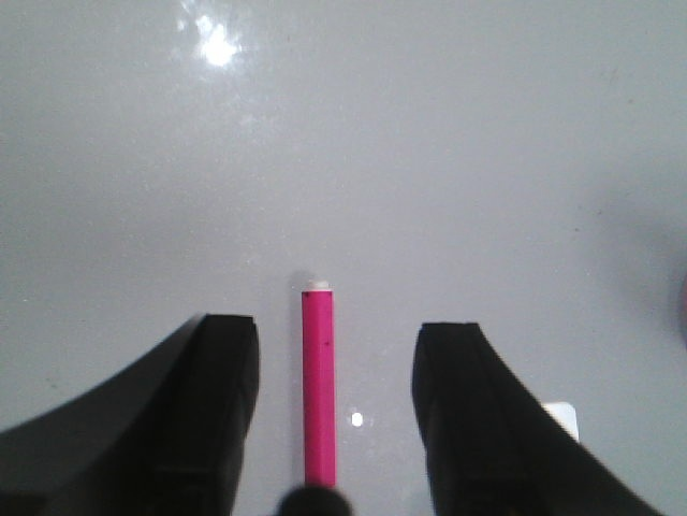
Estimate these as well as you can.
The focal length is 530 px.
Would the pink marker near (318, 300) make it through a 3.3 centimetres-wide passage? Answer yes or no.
Yes
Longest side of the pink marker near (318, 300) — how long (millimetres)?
~98 millimetres
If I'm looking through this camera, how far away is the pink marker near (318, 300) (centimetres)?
~26.0 centimetres
